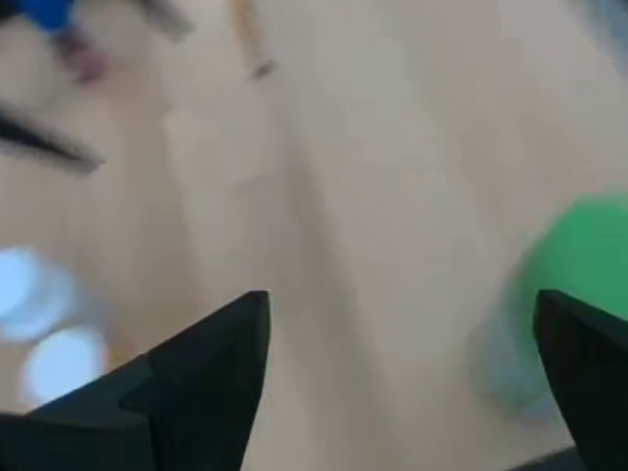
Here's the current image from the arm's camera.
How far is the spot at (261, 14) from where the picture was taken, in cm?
31.7cm
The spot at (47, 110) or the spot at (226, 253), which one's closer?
The spot at (226, 253)
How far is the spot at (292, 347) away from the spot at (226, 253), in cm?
9.4cm
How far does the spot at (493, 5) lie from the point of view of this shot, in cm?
30.0cm
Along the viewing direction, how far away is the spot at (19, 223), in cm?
44.2cm
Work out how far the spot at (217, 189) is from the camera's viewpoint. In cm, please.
43.7cm
